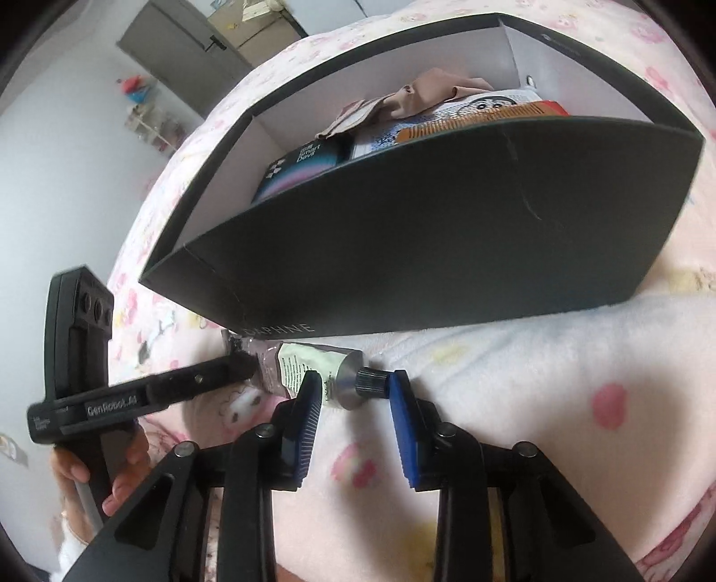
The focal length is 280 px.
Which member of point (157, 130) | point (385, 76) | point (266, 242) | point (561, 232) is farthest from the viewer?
point (157, 130)

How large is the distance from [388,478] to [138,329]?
472mm

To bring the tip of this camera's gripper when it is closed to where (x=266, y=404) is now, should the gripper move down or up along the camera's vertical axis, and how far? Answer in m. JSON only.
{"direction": "down", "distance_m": 0.026}

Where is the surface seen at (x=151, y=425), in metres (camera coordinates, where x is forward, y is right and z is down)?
(0.234, -0.234, 0.136)

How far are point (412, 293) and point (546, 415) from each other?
0.264 ft

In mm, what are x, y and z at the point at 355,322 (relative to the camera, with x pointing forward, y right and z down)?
(160, 1, 9)

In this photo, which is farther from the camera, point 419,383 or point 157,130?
point 157,130

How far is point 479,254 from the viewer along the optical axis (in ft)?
0.307

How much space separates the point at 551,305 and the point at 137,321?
1.815 feet

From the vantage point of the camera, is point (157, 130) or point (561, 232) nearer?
point (561, 232)

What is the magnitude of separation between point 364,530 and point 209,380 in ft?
0.369

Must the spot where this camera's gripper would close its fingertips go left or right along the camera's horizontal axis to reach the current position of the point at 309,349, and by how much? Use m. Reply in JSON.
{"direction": "left", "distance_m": 0.024}

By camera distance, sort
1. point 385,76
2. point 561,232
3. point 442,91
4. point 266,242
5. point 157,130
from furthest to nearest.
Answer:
point 157,130 → point 385,76 → point 442,91 → point 266,242 → point 561,232

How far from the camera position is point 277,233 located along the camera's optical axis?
10.1cm

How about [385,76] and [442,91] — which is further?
[385,76]

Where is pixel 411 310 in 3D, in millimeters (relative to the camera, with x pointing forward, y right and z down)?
(139, 29, 2)

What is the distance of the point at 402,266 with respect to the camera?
0.355 ft

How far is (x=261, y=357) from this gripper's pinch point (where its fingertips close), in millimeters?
67

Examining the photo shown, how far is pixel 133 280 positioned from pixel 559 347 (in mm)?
681

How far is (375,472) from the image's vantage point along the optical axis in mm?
104

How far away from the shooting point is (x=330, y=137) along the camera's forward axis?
0.225 meters

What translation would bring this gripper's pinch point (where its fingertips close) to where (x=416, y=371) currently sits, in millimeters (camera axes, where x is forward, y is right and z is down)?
(2, 29, -5)

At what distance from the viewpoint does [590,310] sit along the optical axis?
0.105 m

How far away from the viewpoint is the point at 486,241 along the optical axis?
0.087 meters

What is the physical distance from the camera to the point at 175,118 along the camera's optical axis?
1709 mm

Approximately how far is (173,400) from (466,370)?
141 mm

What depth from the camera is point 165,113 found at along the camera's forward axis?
1.596 m
